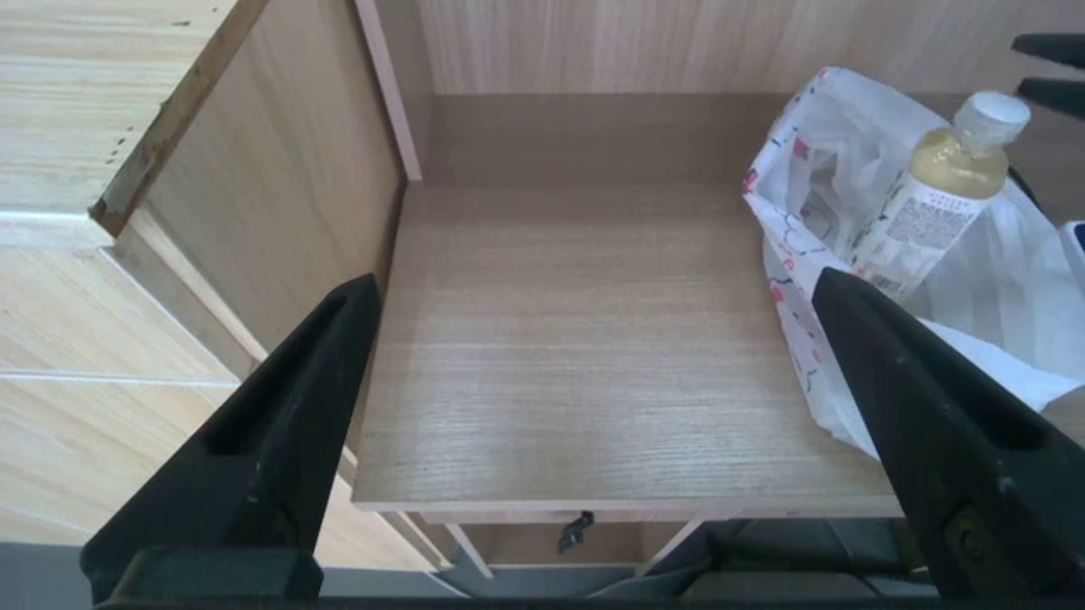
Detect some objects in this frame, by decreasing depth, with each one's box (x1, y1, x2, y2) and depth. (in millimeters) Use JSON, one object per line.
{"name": "white plastic bag", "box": [743, 68, 1085, 458], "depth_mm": 466}
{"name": "clear plastic bottle", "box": [849, 92, 1031, 300], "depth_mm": 387}
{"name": "light wooden cabinet", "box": [0, 0, 448, 569], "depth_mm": 259}

